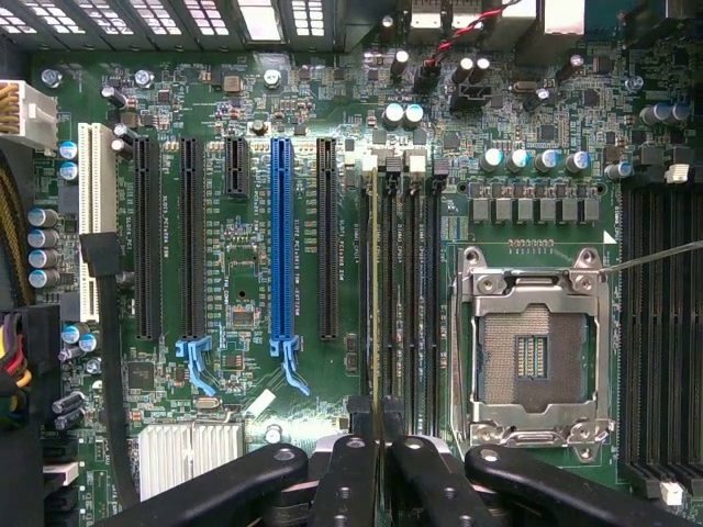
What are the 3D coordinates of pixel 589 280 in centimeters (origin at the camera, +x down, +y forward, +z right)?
(0.5, 20.1, 11.2)

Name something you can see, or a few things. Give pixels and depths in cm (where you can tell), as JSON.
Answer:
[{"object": "ram", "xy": [376, 286]}, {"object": "processor socket", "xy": [535, 351], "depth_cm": 20.4}]

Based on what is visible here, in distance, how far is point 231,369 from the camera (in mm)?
202

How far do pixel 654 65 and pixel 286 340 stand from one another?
0.219 metres

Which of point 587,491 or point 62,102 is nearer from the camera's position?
point 587,491

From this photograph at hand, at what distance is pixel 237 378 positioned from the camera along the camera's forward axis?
203mm

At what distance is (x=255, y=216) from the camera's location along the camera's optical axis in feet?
0.661

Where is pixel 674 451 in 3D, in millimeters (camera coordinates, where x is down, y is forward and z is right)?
(88, 205, 156)

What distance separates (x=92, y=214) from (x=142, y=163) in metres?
0.031

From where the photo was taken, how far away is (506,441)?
20.2cm

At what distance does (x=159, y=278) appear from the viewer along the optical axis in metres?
0.200

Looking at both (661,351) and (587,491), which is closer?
(587,491)

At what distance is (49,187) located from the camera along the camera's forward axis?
0.198 meters

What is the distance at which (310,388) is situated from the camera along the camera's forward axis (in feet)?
0.667

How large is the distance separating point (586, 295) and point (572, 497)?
5.38 inches

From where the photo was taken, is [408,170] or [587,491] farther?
[408,170]

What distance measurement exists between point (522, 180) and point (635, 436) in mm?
135

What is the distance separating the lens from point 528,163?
20.4 centimetres
